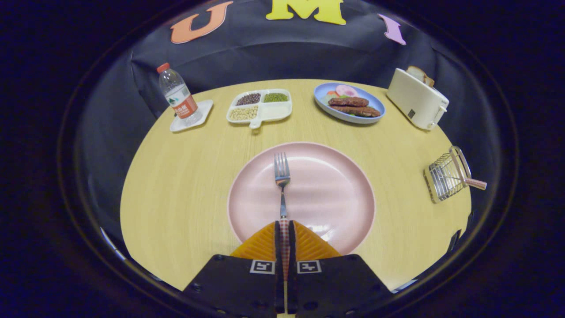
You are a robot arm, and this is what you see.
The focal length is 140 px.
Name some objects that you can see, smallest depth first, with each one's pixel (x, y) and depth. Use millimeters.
1. pink plate: [327, 192]; 200 mm
2. brown sausage: [366, 111]; 273 mm
3. brown sausage: [351, 101]; 292 mm
4. white divided tray: [270, 111]; 310 mm
5. blue oval plate: [320, 91]; 358 mm

